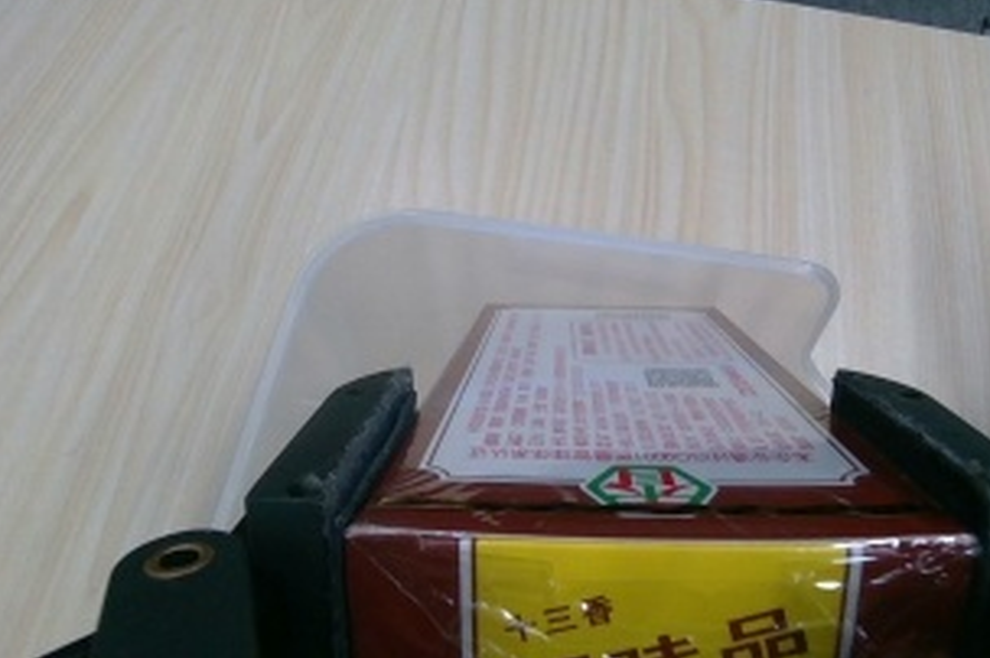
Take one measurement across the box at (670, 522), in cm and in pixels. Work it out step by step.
Real span ≈ 6.0 cm
Opposite edges: (356, 522), (955, 522)
Span in pixels = 955 - 356 = 599 px
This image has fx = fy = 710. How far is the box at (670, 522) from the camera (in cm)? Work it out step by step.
Depth = focal length × real span / span in pixels = 710 × 6.0 / 599 = 7.1 cm
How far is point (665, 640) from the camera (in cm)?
7.0
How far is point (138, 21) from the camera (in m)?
0.312
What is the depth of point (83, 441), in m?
0.233
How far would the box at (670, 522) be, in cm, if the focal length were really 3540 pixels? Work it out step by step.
Depth = focal length × real span / span in pixels = 3540 × 6.0 / 599 = 35.5 cm
